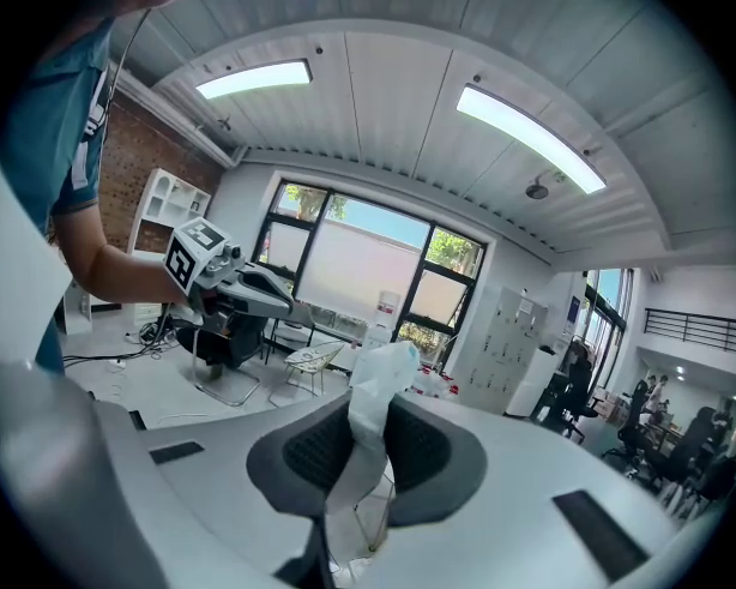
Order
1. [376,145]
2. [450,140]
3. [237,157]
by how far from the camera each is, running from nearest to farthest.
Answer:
[450,140] < [376,145] < [237,157]

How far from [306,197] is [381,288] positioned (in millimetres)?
2364

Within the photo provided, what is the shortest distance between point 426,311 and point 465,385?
4.772 ft

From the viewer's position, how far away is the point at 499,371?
2.305 meters

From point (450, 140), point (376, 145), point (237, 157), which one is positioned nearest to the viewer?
point (450, 140)

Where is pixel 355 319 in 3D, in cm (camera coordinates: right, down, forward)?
(-23.3, 46.6, 333.3)

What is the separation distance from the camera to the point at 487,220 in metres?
2.700

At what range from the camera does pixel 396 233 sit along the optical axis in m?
3.256

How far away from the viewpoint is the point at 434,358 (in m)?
3.262

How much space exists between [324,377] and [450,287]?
2717 mm

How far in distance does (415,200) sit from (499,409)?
3782 millimetres

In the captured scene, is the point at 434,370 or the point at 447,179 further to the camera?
the point at 434,370

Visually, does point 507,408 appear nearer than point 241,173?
Yes

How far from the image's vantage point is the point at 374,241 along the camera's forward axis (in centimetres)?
326.7

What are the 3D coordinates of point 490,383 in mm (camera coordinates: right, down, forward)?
(1894, 1346, 2316)

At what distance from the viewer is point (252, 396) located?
1635 millimetres

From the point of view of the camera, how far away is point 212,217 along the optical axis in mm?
2976

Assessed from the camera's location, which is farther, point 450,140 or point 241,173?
point 241,173

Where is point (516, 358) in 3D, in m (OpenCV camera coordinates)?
(2.310, 0.968, 2.289)

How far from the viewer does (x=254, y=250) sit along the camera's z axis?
325.9cm

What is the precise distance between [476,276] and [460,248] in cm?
60.2

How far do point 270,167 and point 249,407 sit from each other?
13.149 ft

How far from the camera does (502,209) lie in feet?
8.016
